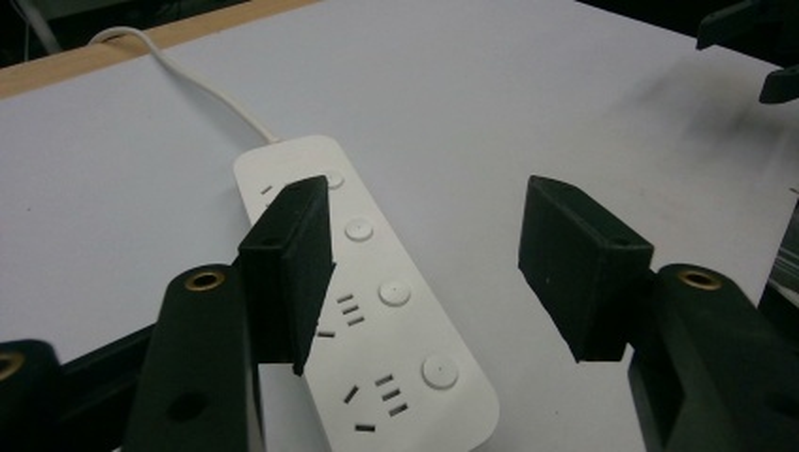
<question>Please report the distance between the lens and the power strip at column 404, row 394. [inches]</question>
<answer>6.5 in, roughly.</answer>
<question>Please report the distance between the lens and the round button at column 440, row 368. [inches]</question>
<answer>6.7 in, roughly.</answer>
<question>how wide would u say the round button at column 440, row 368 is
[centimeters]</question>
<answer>Roughly 1.4 cm.</answer>
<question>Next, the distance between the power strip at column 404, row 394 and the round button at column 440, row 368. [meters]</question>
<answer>That's roughly 0.018 m.</answer>
